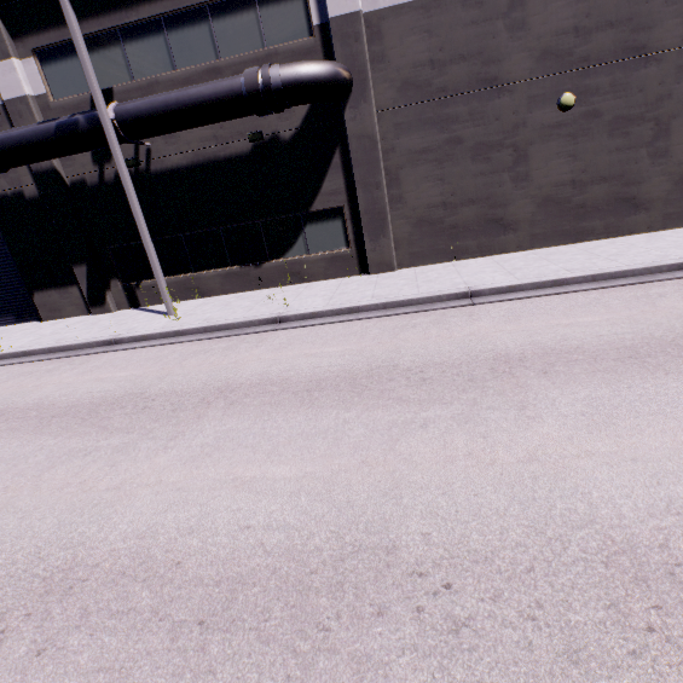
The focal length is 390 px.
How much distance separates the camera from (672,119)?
1066 centimetres

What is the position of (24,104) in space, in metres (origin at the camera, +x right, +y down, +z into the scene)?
(-10.34, -7.78, 12.92)

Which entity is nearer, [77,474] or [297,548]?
[297,548]

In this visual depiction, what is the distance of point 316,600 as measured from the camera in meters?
3.13

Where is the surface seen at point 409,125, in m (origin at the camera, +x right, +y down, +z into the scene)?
(2.11, -6.69, 11.71)

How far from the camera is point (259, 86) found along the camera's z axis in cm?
1055

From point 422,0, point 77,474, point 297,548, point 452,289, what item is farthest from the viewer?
point 422,0

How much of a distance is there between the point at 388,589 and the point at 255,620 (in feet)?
3.47

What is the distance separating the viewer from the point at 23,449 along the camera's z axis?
21.5 ft

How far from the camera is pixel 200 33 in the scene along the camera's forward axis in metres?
11.7

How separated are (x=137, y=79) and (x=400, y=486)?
14.8 meters

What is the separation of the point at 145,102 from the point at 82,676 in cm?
1307

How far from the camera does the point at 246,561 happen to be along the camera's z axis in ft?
11.9

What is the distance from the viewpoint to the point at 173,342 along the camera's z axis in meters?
10.7

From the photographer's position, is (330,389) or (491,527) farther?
(330,389)

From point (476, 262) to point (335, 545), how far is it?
34.9ft

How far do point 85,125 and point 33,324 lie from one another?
8.63 m

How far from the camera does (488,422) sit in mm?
4821

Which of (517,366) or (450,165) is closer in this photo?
(517,366)

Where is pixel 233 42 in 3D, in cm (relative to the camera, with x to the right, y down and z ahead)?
(-325, -910, 1170)

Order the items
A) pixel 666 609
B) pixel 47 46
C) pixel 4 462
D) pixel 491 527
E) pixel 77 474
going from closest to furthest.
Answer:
pixel 666 609, pixel 491 527, pixel 77 474, pixel 4 462, pixel 47 46

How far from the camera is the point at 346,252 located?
13438 millimetres

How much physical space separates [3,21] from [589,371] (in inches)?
738
